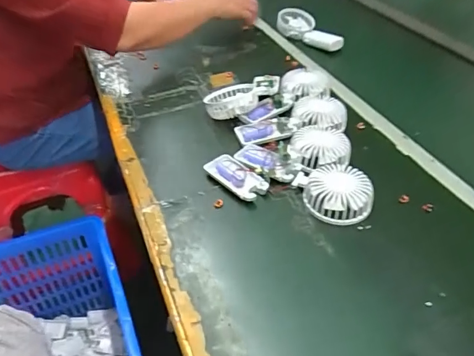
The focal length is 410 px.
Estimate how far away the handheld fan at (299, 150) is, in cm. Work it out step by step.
Edges: (248, 165), (346, 135)
Real span ≈ 15.1 cm
Apparent span = √((346 - 248)² + (165 - 135)²) = 102 px
Depth = focal length × real span / apparent span = 410 × 15.1 / 102 = 60.7 cm
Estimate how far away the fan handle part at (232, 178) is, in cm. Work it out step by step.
Edges: (215, 158), (263, 195)
Real span ≈ 8.8 cm
Apparent span = √((263 - 215)² + (195 - 158)²) = 61 px
Depth = focal length × real span / apparent span = 410 × 8.8 / 61 = 59.1 cm
